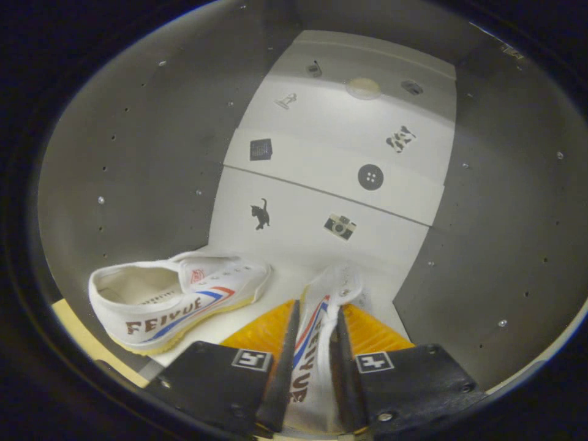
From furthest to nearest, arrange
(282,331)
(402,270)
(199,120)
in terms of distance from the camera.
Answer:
(402,270)
(199,120)
(282,331)

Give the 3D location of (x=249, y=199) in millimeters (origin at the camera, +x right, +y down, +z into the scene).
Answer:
(-68, -35, 293)

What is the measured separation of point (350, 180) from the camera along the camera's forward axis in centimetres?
26.0

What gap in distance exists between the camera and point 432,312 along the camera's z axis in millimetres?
161

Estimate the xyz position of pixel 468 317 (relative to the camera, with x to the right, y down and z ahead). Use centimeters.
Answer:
(15.4, 10.3, 10.1)

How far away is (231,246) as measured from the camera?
31.1 cm

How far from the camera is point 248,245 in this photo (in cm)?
30.3

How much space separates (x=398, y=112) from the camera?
22.9 cm

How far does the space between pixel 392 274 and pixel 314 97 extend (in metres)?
0.34

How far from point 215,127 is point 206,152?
0.141 ft

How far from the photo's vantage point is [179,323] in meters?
0.11

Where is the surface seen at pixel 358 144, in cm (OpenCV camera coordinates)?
(8.8, -12.4, 25.1)

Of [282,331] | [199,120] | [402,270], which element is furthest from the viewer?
[402,270]

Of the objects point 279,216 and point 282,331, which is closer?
point 282,331

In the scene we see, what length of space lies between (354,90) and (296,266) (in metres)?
0.34

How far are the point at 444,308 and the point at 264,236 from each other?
26.7cm

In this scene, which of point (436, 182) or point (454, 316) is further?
point (436, 182)

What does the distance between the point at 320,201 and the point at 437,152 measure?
206mm

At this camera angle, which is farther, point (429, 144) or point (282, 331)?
point (429, 144)

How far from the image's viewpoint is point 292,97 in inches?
10.19

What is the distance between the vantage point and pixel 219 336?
134 millimetres

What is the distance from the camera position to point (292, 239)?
0.29 metres

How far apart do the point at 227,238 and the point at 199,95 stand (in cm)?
25.0
